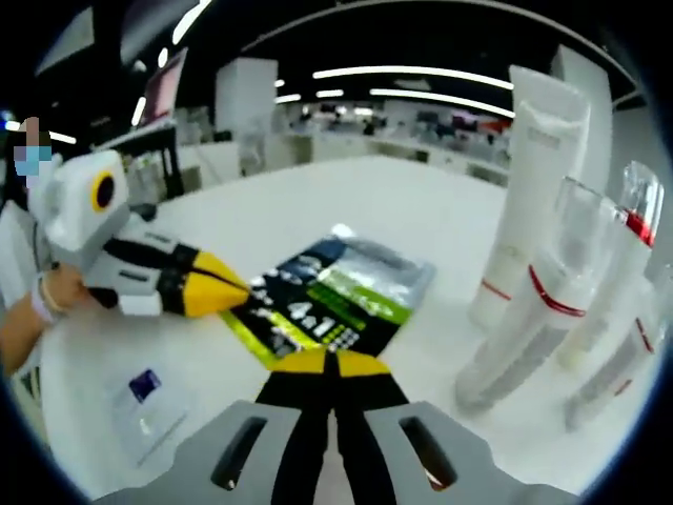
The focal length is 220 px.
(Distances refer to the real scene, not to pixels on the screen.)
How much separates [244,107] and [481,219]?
13.601ft

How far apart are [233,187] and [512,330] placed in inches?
20.00

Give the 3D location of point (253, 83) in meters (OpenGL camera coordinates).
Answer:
(-1.434, 3.028, -2.967)

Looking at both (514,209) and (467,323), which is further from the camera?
(467,323)

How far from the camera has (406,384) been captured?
113mm

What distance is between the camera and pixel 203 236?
0.839 ft

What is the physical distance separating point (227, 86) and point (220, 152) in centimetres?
248.5

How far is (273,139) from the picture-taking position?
3.09m

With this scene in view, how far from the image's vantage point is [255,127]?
3.36 meters

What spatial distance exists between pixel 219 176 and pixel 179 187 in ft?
4.25

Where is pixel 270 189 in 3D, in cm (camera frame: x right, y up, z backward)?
(-12.6, 12.5, -42.2)

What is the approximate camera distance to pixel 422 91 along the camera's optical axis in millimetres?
3319

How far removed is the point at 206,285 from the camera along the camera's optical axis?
0.14m

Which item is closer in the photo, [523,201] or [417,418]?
[417,418]

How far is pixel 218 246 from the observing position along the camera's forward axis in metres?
0.23

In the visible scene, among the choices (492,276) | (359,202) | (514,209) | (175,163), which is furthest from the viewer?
(175,163)

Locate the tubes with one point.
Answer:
(536, 199)

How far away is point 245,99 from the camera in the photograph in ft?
9.96
